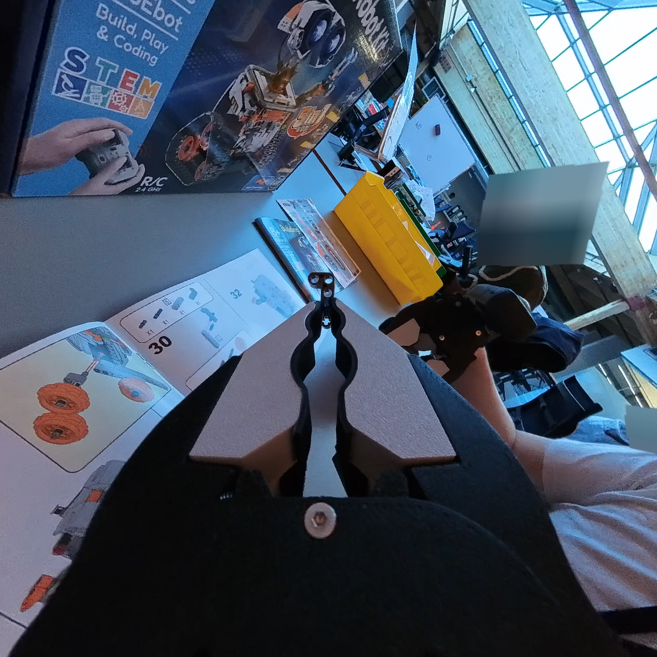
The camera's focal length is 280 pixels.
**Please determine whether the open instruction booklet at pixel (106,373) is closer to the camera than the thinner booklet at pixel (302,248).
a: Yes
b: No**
a

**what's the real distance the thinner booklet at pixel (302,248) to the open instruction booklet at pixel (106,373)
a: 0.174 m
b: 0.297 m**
b

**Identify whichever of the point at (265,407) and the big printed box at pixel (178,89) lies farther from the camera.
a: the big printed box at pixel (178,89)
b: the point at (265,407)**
a

